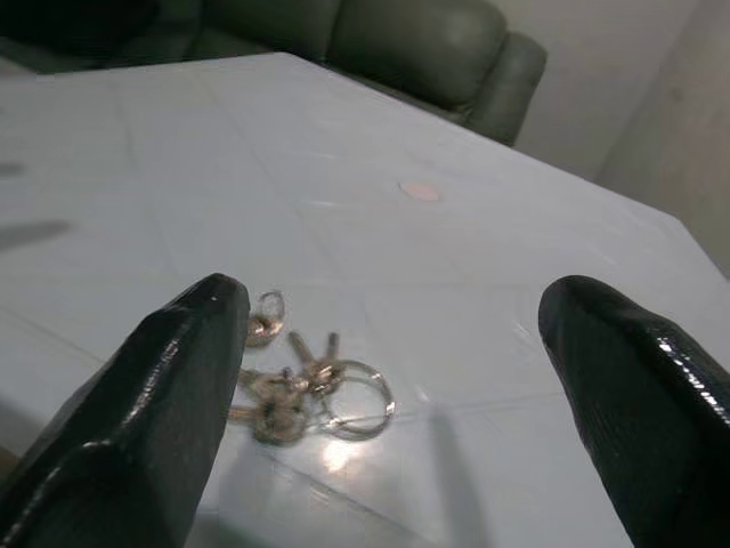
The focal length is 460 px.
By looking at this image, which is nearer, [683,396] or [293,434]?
[683,396]

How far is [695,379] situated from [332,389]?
191 mm

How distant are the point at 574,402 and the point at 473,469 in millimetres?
151

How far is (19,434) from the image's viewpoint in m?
0.182

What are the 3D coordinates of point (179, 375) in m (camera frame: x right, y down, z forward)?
(-0.026, 0.015, 0.064)

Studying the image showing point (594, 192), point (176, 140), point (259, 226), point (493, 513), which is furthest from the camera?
point (594, 192)

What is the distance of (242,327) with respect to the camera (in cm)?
10.0

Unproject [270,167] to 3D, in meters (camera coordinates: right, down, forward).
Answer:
(-0.089, -0.095, 0.445)

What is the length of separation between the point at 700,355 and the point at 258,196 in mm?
356

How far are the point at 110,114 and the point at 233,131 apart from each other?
0.375ft

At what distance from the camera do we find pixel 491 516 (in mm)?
205

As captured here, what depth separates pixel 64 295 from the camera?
9.40 inches

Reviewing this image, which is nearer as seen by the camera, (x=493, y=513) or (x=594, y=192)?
(x=493, y=513)

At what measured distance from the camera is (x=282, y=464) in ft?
0.648

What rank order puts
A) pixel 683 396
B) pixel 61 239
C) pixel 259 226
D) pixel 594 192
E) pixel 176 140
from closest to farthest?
pixel 683 396 → pixel 61 239 → pixel 259 226 → pixel 176 140 → pixel 594 192

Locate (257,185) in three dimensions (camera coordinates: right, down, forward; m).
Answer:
(-0.093, -0.070, 0.404)

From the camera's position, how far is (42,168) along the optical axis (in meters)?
0.329

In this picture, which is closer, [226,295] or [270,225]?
[226,295]

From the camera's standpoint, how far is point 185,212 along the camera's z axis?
1.098 ft

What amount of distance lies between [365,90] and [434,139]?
0.175 m

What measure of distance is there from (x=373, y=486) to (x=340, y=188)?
0.303 meters

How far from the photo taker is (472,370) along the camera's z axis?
0.282 metres

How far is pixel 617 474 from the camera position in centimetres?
7.5
